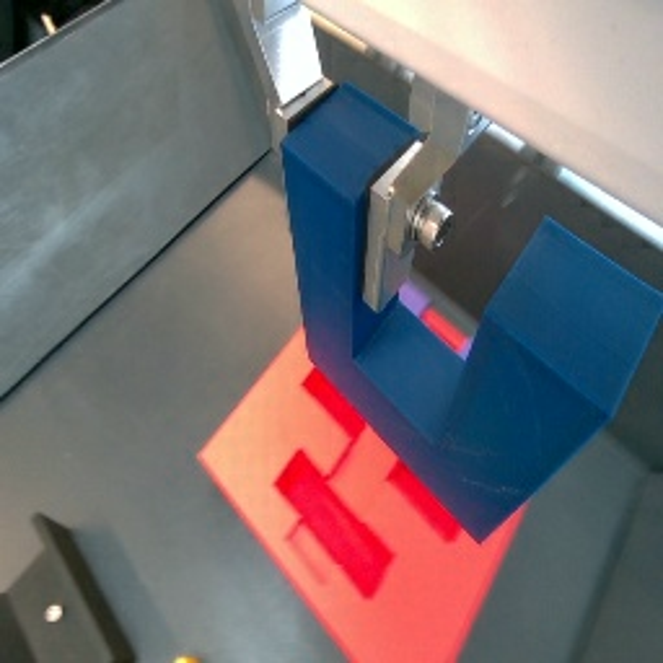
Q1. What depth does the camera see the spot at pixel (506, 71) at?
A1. It's 2.5 inches away.

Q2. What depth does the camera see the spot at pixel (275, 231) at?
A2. It's 20.7 inches away.

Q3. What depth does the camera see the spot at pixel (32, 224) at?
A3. It's 17.6 inches away.

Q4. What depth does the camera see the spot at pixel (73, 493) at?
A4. It's 15.6 inches away.

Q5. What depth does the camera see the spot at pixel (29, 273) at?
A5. It's 17.5 inches away.

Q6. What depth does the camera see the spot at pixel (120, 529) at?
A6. It's 15.0 inches away.

